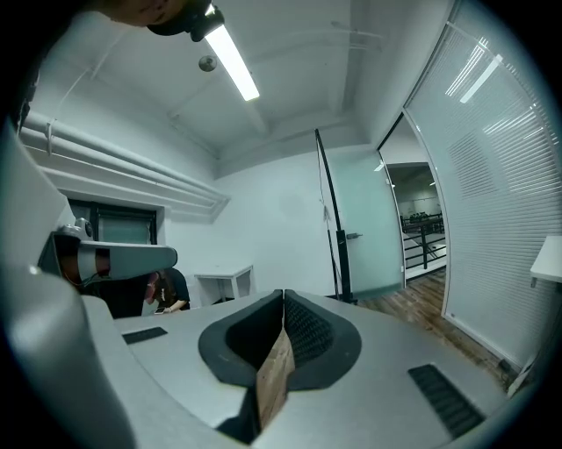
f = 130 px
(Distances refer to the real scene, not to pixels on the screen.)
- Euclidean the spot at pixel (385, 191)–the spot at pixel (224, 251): 9.7 feet.
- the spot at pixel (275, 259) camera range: 7.1 feet.
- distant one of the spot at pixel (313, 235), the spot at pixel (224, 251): The spot at pixel (224, 251).
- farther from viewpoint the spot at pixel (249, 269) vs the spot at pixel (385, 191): The spot at pixel (249, 269).
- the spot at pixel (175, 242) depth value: 5.5 feet.
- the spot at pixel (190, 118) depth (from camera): 5.5 feet.
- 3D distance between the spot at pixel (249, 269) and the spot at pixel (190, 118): 9.5 feet.
